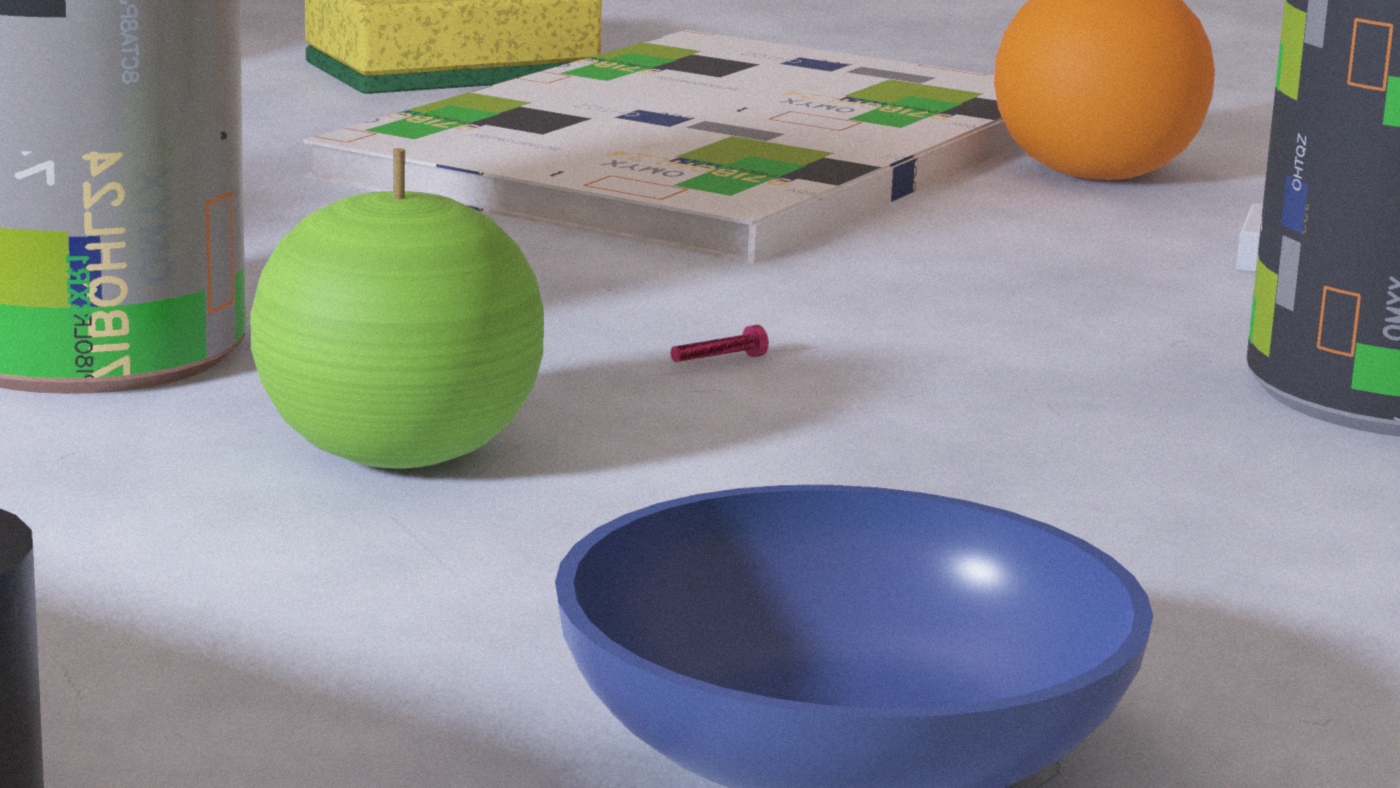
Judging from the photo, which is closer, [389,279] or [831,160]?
[389,279]

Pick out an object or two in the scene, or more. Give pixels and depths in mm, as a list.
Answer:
- sponge (446, 40): 910 mm
- bolt (727, 345): 637 mm

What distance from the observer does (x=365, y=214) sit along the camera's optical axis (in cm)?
54.4

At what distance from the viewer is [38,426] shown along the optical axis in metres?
0.578

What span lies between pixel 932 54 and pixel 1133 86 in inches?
8.70

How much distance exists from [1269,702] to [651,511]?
0.112 meters

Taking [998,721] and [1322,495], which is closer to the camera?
[998,721]

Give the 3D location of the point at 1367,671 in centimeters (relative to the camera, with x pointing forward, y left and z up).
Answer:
(48.2, -11.9, -5.0)

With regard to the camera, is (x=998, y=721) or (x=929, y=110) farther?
(x=929, y=110)

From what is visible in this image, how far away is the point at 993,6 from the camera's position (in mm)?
1106

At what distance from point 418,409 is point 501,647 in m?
0.075

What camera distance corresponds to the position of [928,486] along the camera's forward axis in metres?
0.564

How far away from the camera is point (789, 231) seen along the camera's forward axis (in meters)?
0.737

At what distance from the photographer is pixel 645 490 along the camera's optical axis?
0.555 metres

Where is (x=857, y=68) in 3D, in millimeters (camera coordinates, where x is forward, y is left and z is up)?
(918, -54, 111)

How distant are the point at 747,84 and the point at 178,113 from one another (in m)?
0.328

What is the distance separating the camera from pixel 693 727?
0.400 m

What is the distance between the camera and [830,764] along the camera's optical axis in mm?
394
